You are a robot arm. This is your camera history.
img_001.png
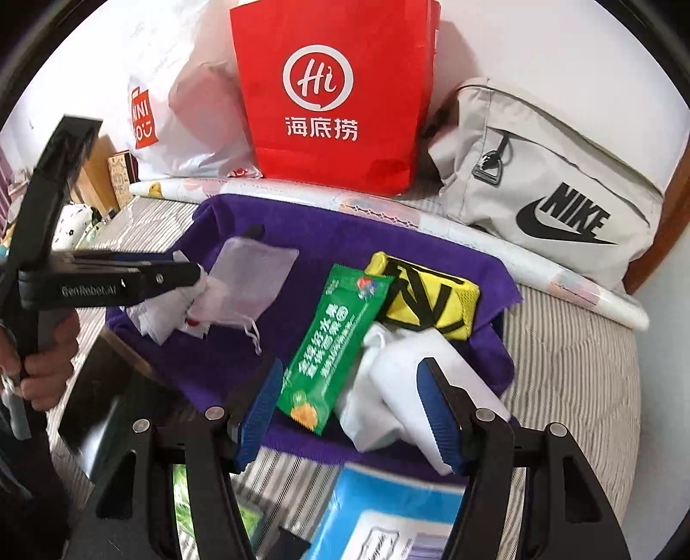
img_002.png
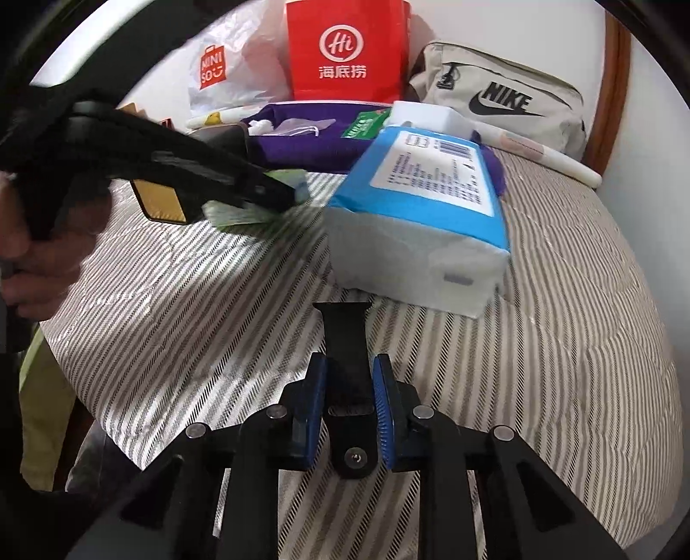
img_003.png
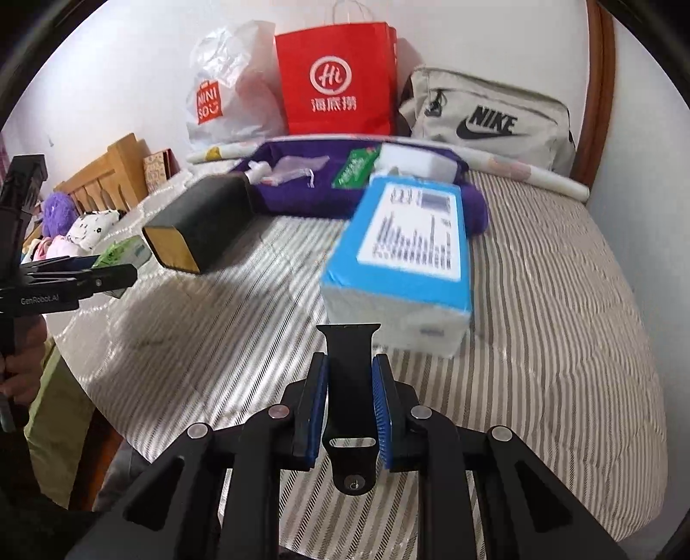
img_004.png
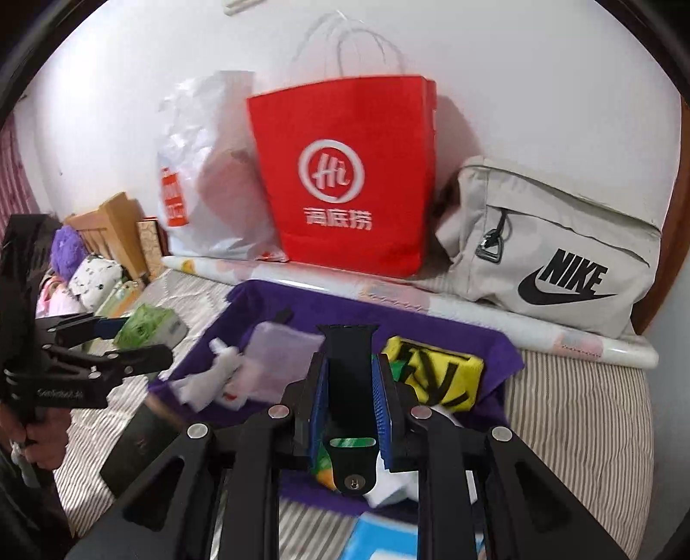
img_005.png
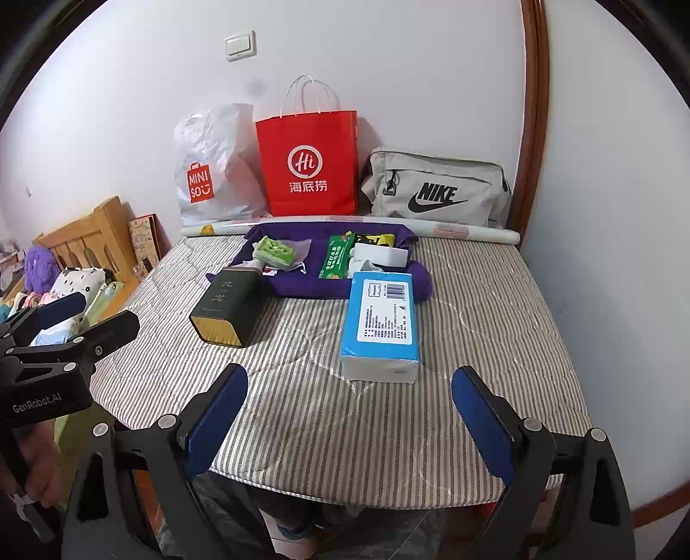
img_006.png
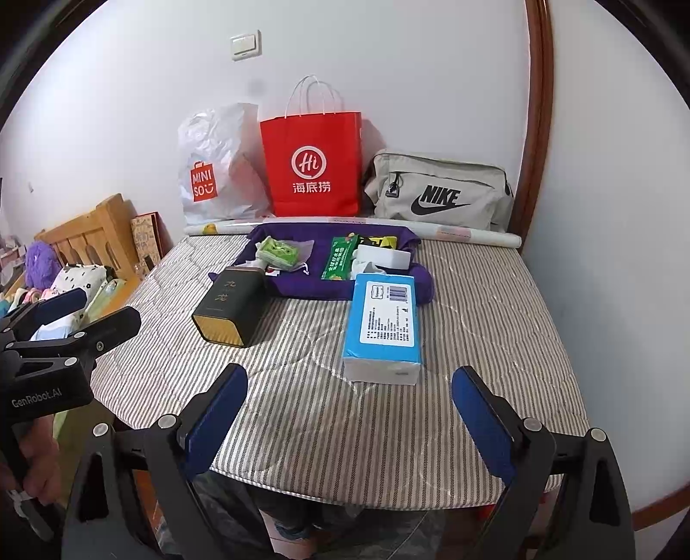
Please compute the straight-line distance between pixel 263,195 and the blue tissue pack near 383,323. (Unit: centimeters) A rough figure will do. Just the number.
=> 53
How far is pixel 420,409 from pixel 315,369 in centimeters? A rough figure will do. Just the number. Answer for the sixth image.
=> 15
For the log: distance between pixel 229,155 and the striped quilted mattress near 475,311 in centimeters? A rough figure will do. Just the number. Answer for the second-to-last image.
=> 63
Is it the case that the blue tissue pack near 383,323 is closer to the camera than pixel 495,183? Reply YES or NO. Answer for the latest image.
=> YES
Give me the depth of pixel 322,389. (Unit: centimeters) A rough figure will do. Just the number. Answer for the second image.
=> 9
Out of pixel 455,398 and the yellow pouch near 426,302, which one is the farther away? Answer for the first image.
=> yellow pouch near 426,302
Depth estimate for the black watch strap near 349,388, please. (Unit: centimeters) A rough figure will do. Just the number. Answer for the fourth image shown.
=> 11
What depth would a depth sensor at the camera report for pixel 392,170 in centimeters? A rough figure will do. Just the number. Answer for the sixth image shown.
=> 59
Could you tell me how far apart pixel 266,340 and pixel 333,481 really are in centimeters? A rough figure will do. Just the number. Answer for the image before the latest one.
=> 23
